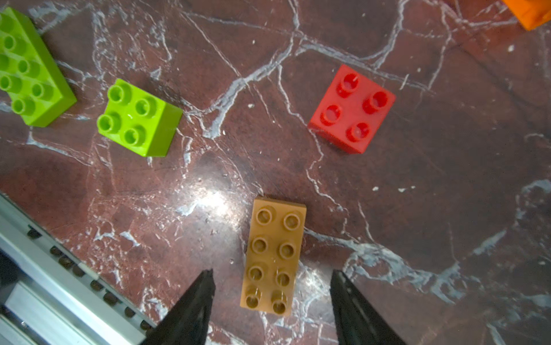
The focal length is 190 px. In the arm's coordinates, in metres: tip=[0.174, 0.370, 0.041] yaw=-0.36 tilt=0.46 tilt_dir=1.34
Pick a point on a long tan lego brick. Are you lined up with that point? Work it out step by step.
Long tan lego brick: at (276, 253)
Going straight down, the gripper lands at: (274, 261)
Gap right in the picture ~ 0.001 m
Gap up in the picture ~ 0.005 m
Picture right, in the arm's axes = (cos(yaw), sin(yaw)) = (cos(-0.36), sin(-0.36)) = (0.936, -0.352)
Picture up, in the arm's axes = (-sin(yaw), cos(yaw)) = (0.352, 0.936)
Move = gap right * picture right + gap up * picture up = 0.001 * (0.936, -0.352) + 0.005 * (0.352, 0.936) = (0.003, 0.004) m
Goal = tip + move = (0.174, 0.370) + (0.003, 0.004) = (0.177, 0.374) m
Length of the move = sqrt(0.003**2 + 0.004**2) = 0.005 m
Lined up (within 0.02 m)? 0.005 < 0.02, so yes
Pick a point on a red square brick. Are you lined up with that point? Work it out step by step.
Red square brick: at (352, 108)
Going straight down, the gripper lands at: (274, 261)
Gap right in the picture ~ 0.040 m
Gap up in the picture ~ 0.080 m
Picture right, in the arm's axes = (cos(yaw), sin(yaw)) = (cos(-0.36), sin(-0.36)) = (0.936, -0.352)
Picture up, in the arm's axes = (-sin(yaw), cos(yaw)) = (0.352, 0.936)
Move = gap right * picture right + gap up * picture up = 0.040 * (0.936, -0.352) + 0.080 * (0.352, 0.936) = (0.066, 0.061) m
Goal = tip + move = (0.174, 0.370) + (0.066, 0.061) = (0.240, 0.431) m
Length of the move = sqrt(0.066**2 + 0.061**2) = 0.090 m
Lined up (within 0.02 m)? 0.090 >= 0.02, so no
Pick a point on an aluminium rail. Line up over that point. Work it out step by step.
Aluminium rail: at (59, 269)
Going straight down, the gripper lands at: (274, 261)
Gap right in the picture ~ -0.160 m
Gap up in the picture ~ -0.020 m
Picture right, in the arm's axes = (cos(yaw), sin(yaw)) = (cos(-0.36), sin(-0.36)) = (0.936, -0.352)
Picture up, in the arm's axes = (-sin(yaw), cos(yaw)) = (0.352, 0.936)
Move = gap right * picture right + gap up * picture up = -0.160 * (0.936, -0.352) + (-0.020) * (0.352, 0.936) = (-0.157, 0.038) m
Goal = tip + move = (0.174, 0.370) + (-0.157, 0.038) = (0.017, 0.408) m
Length of the move = sqrt((-0.157)**2 + 0.038**2) = 0.162 m
Lined up to begin with (within 0.02 m)? 0.162 >= 0.02, so no
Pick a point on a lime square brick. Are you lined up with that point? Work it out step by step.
Lime square brick: at (137, 118)
Going straight down, the gripper lands at: (274, 261)
Gap right in the picture ~ -0.077 m
Gap up in the picture ~ 0.077 m
Picture right, in the arm's axes = (cos(yaw), sin(yaw)) = (cos(-0.36), sin(-0.36)) = (0.936, -0.352)
Picture up, in the arm's axes = (-sin(yaw), cos(yaw)) = (0.352, 0.936)
Move = gap right * picture right + gap up * picture up = -0.077 * (0.936, -0.352) + 0.077 * (0.352, 0.936) = (-0.045, 0.099) m
Goal = tip + move = (0.174, 0.370) + (-0.045, 0.099) = (0.129, 0.469) m
Length of the move = sqrt((-0.045)**2 + 0.099**2) = 0.109 m
Lined up (within 0.02 m)? 0.109 >= 0.02, so no
